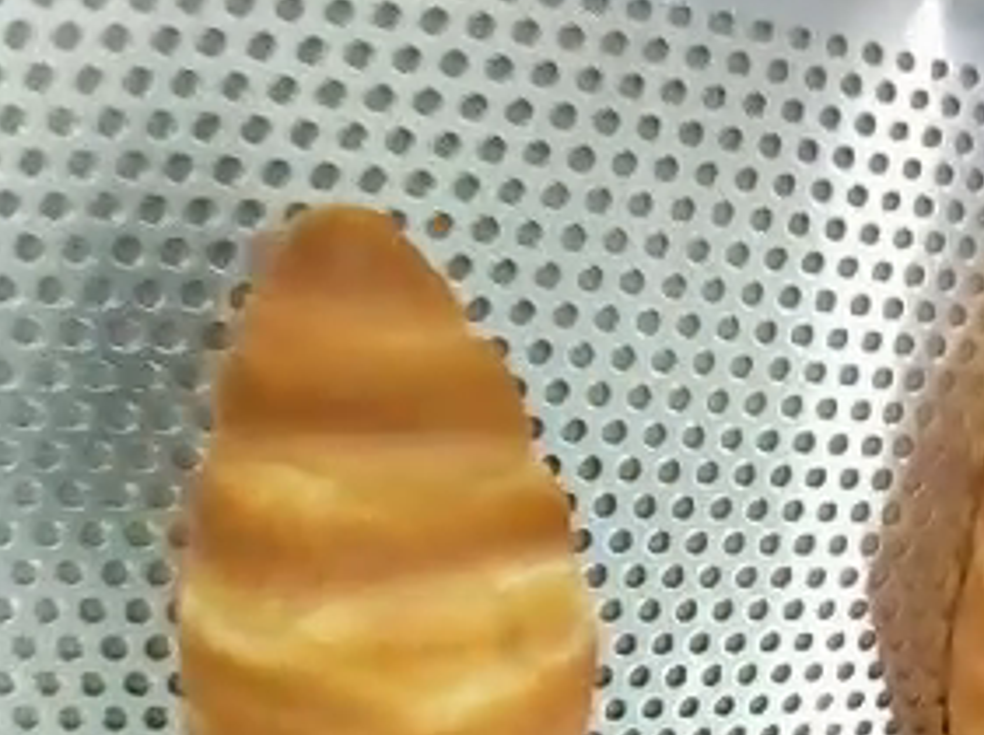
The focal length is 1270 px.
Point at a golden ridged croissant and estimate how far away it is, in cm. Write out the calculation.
Pixel: (383, 596)
Edges: (180, 617), (593, 617)
Apparent span = 593 - 180 = 413 px
Physical span ~ 6.5 cm
Distance = focal length * physical span / apparent span = 1270 * 6.5 / 413 = 20.0 cm
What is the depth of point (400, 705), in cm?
18.4
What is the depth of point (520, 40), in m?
0.21
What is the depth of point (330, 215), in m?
0.19
